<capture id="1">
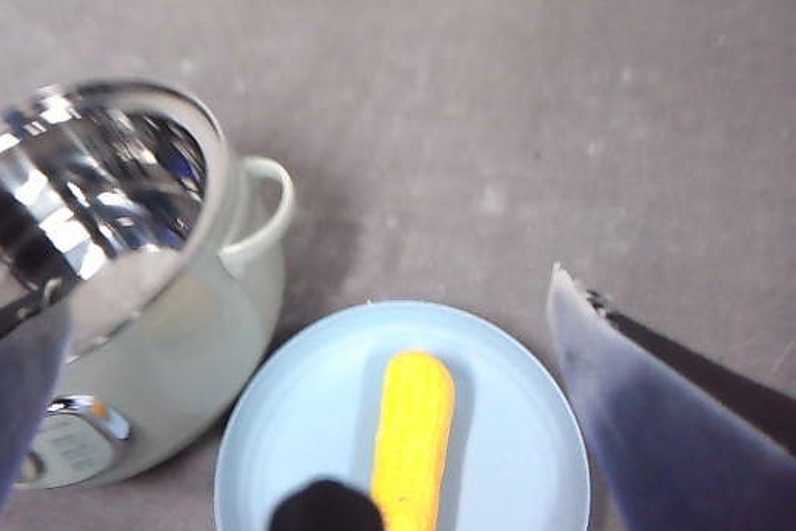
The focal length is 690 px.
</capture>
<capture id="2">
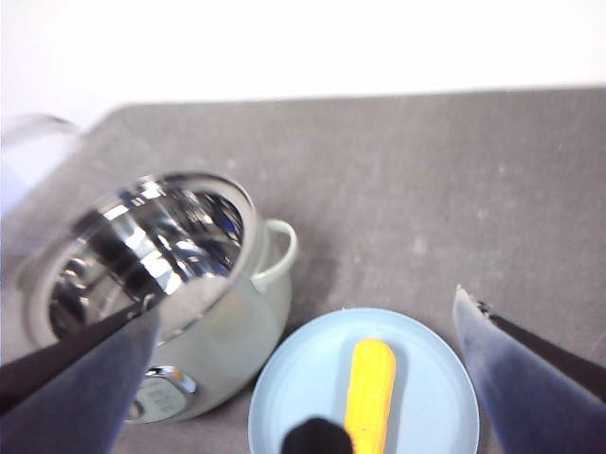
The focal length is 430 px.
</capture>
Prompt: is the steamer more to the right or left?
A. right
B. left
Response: B

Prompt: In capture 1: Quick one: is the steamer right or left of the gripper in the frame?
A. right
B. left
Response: B

